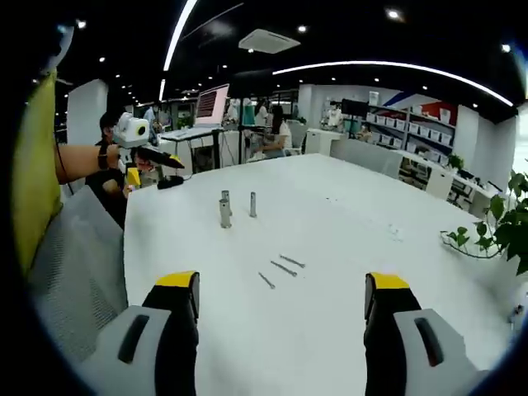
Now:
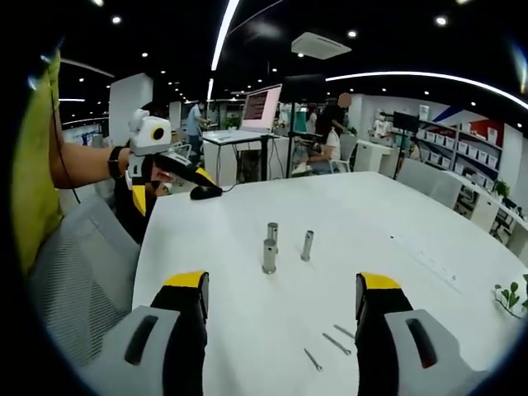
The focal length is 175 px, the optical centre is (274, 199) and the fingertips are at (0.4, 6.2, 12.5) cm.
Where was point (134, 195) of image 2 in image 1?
[130, 176]
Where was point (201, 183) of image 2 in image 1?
[176, 166]
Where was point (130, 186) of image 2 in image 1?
[124, 170]
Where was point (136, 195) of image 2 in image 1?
[133, 175]
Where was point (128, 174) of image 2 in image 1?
[122, 162]
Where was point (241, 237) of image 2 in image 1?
[204, 213]
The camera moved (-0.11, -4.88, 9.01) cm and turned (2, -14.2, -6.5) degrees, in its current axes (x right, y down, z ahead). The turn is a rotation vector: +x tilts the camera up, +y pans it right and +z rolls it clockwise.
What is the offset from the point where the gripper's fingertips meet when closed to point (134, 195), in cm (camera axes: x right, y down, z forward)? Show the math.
In image 1: (130, 176)
Lens distortion: too large to triangulate
Depth ≈ 20.0 cm
Right of the camera ≈ -20.9 cm
Down from the camera ≈ -0.7 cm
Offset = (right, down, depth) − fingertips = (-20.9, -0.7, 20.0) − (0.4, 6.2, 12.5) = (-21.3, -6.9, 7.5) cm
Between the fingers? no
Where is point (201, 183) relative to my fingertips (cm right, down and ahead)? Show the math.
In image 1: (176, 166)
Lens distortion: too large to triangulate
Depth ≈ 31.2 cm
Right of the camera ≈ -13.9 cm
Down from the camera ≈ -3.1 cm
Offset = (right, down, depth) − fingertips = (-13.9, -3.1, 31.2) − (0.4, 6.2, 12.5) = (-14.3, -9.3, 18.7) cm
Between the fingers? no
